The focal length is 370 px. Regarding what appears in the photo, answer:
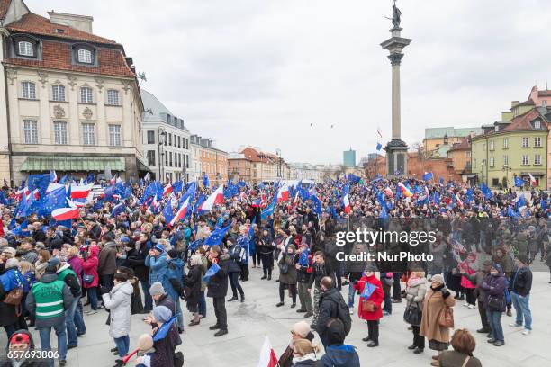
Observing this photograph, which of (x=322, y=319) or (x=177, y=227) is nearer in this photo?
(x=322, y=319)

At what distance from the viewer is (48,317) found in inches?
235

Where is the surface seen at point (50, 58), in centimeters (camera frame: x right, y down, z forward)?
(-2036, -1130, 3388)

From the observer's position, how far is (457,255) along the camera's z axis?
30.9 ft

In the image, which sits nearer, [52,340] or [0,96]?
[52,340]

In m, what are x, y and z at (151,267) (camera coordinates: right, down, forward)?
(-2.52, 1.72, 7.62)

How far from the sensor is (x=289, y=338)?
7.41 metres

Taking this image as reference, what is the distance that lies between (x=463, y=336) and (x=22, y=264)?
7.29 meters

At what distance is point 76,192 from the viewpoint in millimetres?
15328

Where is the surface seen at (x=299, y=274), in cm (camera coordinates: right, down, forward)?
(55, 212, 868)

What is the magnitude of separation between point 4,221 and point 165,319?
12800mm

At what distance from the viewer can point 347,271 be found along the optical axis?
938 centimetres

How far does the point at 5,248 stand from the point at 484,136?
71109 millimetres

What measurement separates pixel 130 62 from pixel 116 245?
40472 mm

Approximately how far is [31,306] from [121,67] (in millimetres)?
35381

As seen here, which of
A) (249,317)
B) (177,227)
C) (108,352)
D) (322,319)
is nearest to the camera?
(322,319)

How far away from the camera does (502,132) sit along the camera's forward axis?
59.3m

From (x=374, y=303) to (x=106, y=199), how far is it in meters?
18.3

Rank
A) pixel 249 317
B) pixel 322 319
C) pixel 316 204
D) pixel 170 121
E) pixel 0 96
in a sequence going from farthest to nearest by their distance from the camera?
pixel 170 121 > pixel 0 96 > pixel 316 204 > pixel 249 317 > pixel 322 319

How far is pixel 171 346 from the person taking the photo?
181 inches

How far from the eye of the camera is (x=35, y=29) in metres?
34.5

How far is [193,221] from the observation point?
16.3 meters

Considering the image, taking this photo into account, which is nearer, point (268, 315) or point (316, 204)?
point (268, 315)
